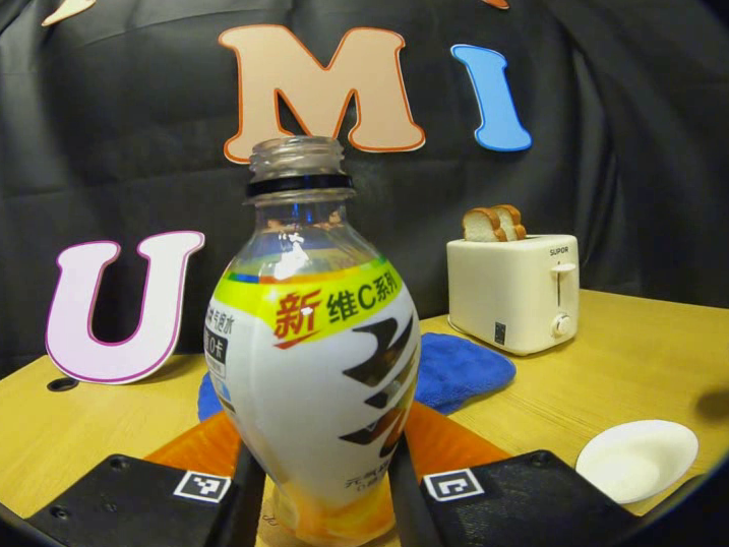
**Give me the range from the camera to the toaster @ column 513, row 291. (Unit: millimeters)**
The depth is 364 millimeters.

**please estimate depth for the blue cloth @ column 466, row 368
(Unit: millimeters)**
The camera is 293 millimeters from the blue cloth @ column 466, row 368.

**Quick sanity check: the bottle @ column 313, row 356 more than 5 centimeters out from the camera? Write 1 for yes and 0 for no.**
1

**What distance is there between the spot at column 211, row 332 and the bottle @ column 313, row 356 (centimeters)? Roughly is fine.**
They're about 3 centimeters apart.

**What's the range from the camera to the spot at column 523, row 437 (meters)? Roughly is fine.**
Depth: 0.21 meters.

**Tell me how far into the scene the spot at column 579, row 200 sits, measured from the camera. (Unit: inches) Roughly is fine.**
It's about 26 inches away.

